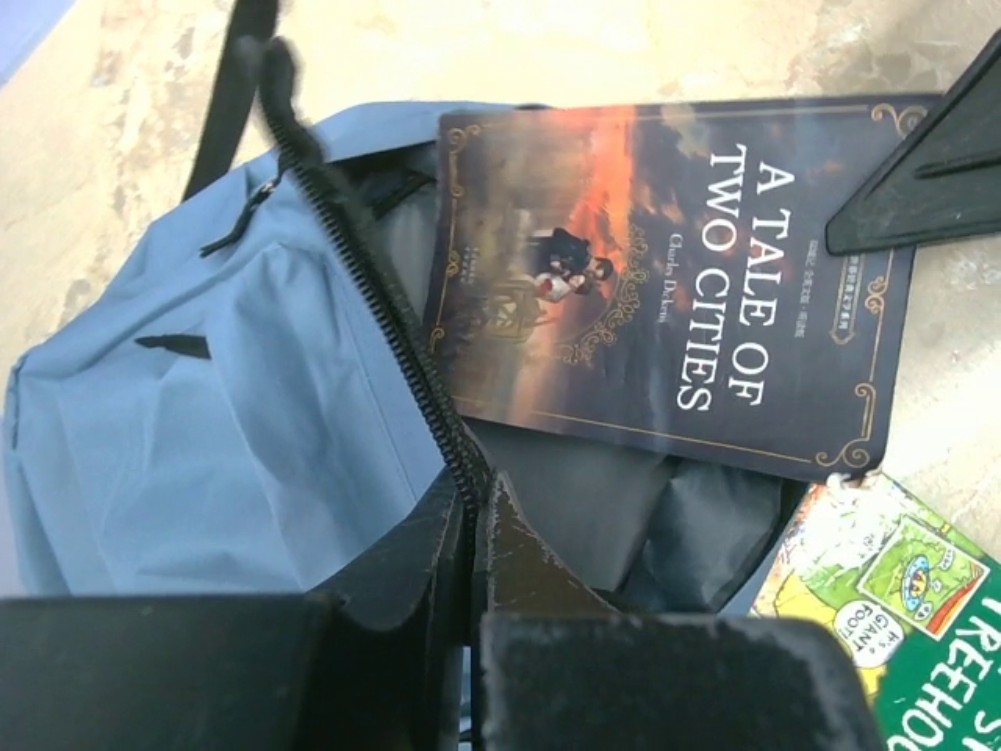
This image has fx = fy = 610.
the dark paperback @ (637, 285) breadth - 203 mm
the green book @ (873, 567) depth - 267 mm
